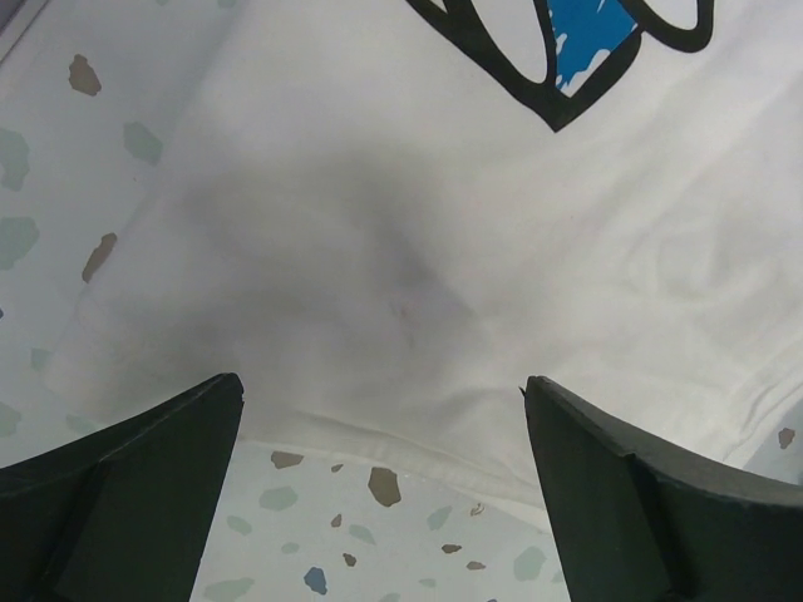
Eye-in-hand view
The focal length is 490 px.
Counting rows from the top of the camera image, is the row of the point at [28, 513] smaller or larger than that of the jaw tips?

The row number is larger for the point at [28, 513].

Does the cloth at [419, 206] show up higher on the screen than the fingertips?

Yes.

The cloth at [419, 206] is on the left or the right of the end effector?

Pretty sure it's right.

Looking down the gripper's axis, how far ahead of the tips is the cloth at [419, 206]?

About 52 mm along the axis.

